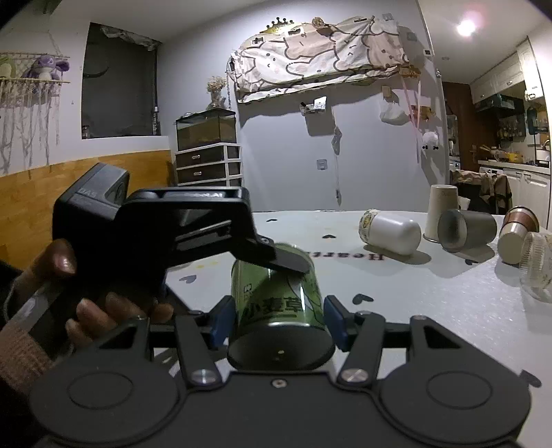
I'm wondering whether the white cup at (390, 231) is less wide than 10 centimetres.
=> yes
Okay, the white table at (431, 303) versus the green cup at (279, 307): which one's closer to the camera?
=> the green cup
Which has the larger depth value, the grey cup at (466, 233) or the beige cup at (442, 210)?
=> the beige cup
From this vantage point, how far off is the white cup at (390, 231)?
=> 37.1 centimetres
